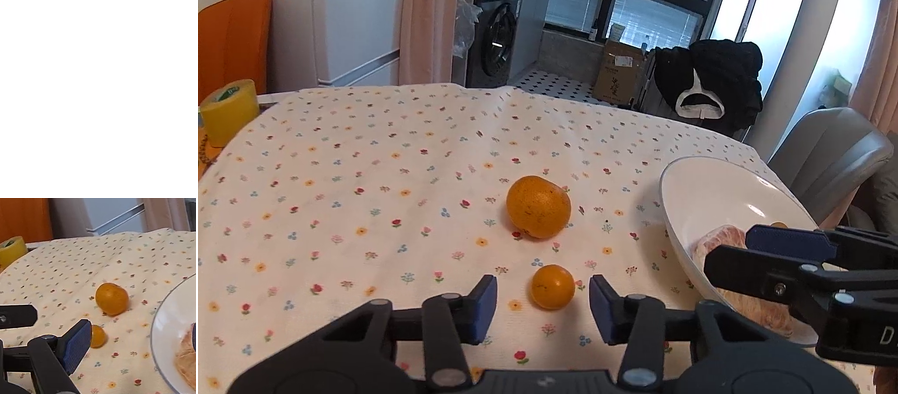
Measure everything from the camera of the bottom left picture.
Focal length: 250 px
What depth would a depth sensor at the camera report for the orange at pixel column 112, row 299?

0.316 m from the camera.

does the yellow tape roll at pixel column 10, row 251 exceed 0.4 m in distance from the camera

Yes

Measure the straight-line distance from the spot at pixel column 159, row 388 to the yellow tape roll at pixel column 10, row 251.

0.484 m

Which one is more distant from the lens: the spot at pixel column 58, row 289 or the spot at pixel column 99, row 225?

The spot at pixel column 99, row 225 is further away.

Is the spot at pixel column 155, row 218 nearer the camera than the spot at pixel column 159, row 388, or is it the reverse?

the spot at pixel column 159, row 388

